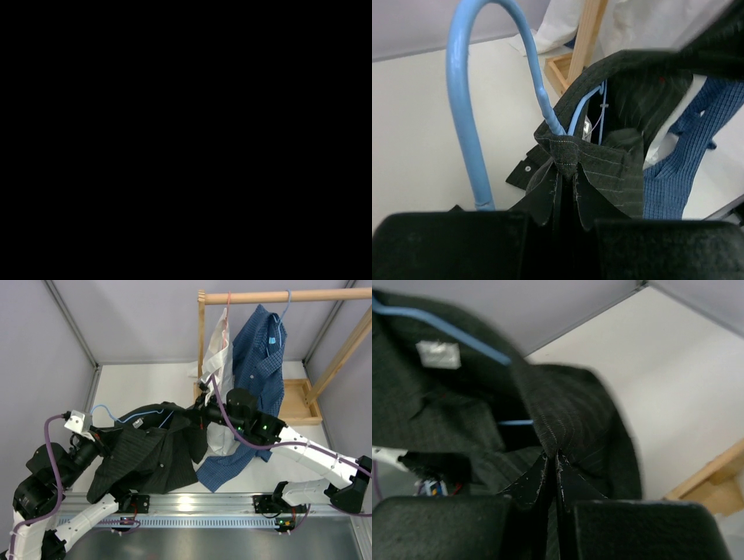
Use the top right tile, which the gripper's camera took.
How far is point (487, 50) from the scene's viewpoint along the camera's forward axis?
730mm

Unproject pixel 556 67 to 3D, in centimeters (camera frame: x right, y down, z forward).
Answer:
(-0.3, -19.2, 65.5)

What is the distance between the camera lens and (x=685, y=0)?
33.9 cm

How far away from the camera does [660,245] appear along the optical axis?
0.101 ft

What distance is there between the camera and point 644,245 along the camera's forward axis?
31 millimetres

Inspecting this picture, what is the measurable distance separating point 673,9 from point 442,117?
523mm

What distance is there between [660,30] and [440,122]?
1.647ft

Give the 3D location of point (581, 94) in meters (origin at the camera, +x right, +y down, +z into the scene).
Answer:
(0.015, -0.030, 0.162)

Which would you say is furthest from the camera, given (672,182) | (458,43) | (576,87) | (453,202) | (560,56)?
(560,56)

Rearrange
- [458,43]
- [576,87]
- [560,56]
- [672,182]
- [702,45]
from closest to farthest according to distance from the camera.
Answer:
1. [458,43]
2. [576,87]
3. [702,45]
4. [672,182]
5. [560,56]

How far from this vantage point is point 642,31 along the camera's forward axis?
431mm

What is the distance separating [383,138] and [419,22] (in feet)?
1.067

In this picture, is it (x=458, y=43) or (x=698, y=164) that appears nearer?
(x=458, y=43)

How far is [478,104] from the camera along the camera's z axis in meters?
0.624

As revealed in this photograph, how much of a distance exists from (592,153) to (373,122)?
596mm

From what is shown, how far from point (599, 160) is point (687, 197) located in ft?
1.547

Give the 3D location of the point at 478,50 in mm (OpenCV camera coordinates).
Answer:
(-234, -262, 725)

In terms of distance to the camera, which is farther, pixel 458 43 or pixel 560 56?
pixel 560 56

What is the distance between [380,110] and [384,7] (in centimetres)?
25.1

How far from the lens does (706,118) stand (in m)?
0.491

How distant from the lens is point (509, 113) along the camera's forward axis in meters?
0.621

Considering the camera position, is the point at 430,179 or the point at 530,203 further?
the point at 430,179

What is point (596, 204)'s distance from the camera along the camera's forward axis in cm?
8.4
